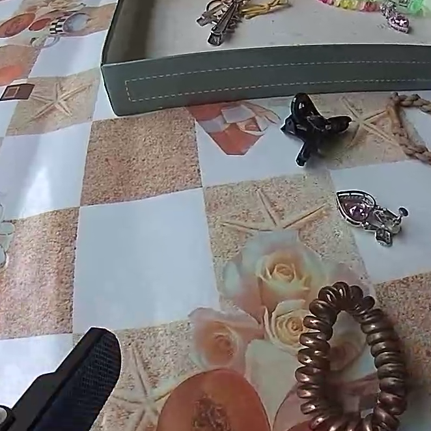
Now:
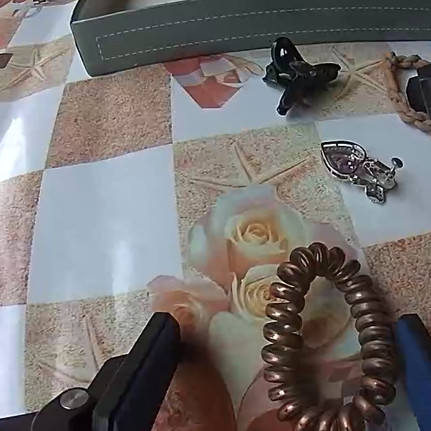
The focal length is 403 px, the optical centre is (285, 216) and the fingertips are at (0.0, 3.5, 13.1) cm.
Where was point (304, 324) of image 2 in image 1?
[330, 349]
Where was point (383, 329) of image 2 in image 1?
[395, 354]
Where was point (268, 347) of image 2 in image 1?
[301, 370]
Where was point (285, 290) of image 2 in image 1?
[317, 322]
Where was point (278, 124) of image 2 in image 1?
[297, 173]
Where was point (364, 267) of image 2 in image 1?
[376, 302]
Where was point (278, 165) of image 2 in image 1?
[299, 211]
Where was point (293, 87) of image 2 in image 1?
[310, 139]
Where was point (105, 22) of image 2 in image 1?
[133, 67]
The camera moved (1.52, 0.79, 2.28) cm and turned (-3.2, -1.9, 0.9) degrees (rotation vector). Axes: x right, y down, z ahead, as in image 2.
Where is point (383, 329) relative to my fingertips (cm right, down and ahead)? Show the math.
In image 1: (395, 354)
Lens distortion: too large to triangulate
Estimated depth ~ 11.1 cm
Right of the camera ~ 2.8 cm
Down from the camera ~ 3.3 cm
Offset = (right, down, depth) - fingertips = (2.8, 3.3, 11.1) - (0.0, 3.5, 13.1) = (2.8, -0.2, -2.0) cm
Would the fingertips close on that exact spot? maybe
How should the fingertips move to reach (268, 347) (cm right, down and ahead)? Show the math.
In image 1: (301, 370)
Lens distortion: small
Corrected for the turn = (301, 370) rotated by (3.2, 1.9, -0.9) degrees = (316, 345)
Disparity in x = 316 - 268 = 48 px
Pixels from centre = 316 - 285 = 31 px
Depth = (focal length * move right - pixels from centre * move ahead) / disparity = (403 * 1.52 - 31 * 2.28) / 48 = (612.56 - 70.68) / 48 = 541.88 / 48 = 11.3 cm
Right of the camera = (x - centre x) * depth / focal length = (268 - 285) * 11.3 / 403 = -0.5 cm
Down from the camera = (y - centre y) * depth / focal length = (347 - 216) * 11.3 / 403 = 3.7 cm
Offset = (right, down, depth) - fingertips = (-0.5, 3.7, 11.3) - (0.0, 3.5, 13.1) = (-0.5, 0.2, -1.8) cm
Would the fingertips close on that exact spot? yes
